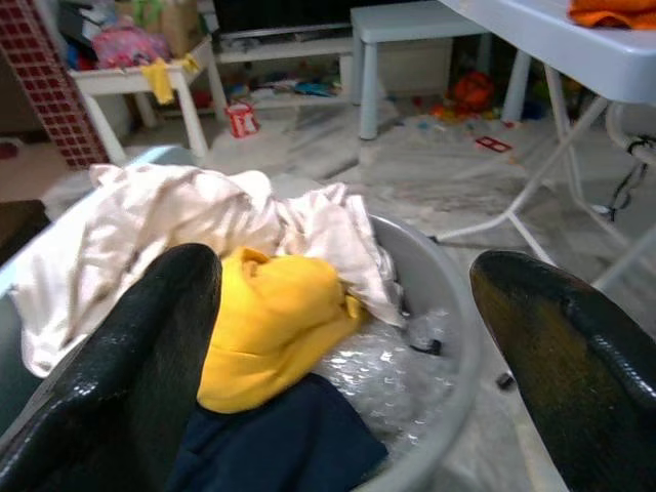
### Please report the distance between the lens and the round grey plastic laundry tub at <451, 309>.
0.377 meters

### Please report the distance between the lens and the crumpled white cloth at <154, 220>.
0.361 meters

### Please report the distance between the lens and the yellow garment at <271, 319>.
0.273 meters

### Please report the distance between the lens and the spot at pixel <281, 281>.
0.297 meters

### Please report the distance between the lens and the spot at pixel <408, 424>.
0.267 meters

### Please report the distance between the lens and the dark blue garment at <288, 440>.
0.249 meters

